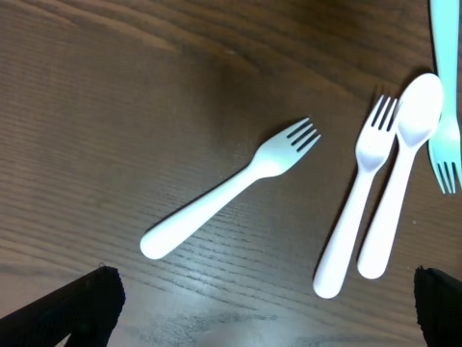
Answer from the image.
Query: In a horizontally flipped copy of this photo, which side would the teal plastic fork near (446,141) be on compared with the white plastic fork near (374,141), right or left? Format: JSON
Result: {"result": "left"}
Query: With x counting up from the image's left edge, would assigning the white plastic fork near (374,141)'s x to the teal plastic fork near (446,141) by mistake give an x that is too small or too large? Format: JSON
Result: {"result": "too small"}
